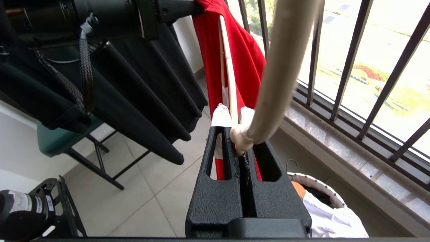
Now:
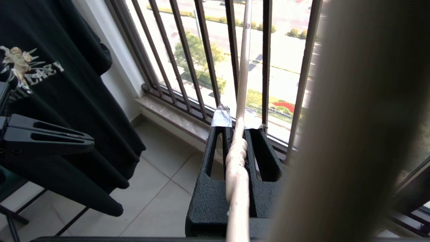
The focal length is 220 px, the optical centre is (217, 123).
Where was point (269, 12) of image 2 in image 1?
out of view
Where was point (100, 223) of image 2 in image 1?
[162, 163]
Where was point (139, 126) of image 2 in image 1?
[202, 78]
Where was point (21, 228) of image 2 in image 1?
[104, 155]
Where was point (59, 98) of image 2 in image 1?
[131, 48]
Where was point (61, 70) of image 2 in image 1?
hidden
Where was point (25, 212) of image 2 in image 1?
[107, 143]
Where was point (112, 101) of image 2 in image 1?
[179, 54]
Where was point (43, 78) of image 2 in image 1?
hidden
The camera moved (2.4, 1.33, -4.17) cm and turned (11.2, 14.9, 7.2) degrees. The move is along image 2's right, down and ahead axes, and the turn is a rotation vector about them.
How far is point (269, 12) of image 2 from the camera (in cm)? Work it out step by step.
In image 1: out of view, so can't triangulate
Depth: about 62.7 cm
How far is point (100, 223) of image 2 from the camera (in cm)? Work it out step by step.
In image 1: (162, 163)
Lens distortion: small
With the camera's turn undone = (162, 163) rotated by (-11.2, -14.9, -7.2) degrees = (99, 229)
Shift in y = 229 - 223 = 6 px, too small to triangulate
Depth: about 131.7 cm
